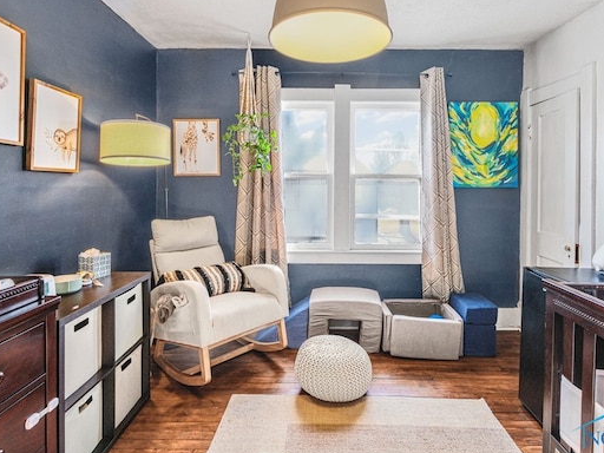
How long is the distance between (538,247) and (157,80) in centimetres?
356

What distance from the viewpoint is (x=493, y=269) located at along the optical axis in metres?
3.23

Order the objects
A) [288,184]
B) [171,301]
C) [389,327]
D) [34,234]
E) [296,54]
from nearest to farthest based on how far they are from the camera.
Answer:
1. [296,54]
2. [34,234]
3. [171,301]
4. [389,327]
5. [288,184]

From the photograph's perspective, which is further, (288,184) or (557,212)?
(288,184)

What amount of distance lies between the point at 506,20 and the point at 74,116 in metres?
2.95

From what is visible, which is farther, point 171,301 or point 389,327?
point 389,327

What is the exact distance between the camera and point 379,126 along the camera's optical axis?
3.27 m

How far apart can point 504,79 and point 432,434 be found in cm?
290

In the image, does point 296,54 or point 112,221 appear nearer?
point 296,54

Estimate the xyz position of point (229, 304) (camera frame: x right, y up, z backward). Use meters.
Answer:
(-0.47, -0.52, -2.52)

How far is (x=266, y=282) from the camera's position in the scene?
2.83m

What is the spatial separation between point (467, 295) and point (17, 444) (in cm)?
286

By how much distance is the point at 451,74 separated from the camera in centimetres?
313

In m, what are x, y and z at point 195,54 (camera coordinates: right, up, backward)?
(-0.92, 1.50, -3.28)

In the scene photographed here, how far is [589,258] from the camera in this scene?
7.78 ft

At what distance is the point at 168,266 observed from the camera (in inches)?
108

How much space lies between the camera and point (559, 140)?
2.65 metres

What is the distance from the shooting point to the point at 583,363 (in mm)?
1138

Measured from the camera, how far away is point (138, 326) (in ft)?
7.10

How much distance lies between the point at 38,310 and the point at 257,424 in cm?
122

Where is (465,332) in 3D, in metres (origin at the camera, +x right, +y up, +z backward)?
(1.24, -0.80, -2.74)

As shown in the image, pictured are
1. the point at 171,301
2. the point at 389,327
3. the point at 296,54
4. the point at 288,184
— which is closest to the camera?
the point at 296,54

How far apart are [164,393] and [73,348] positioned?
3.07 feet
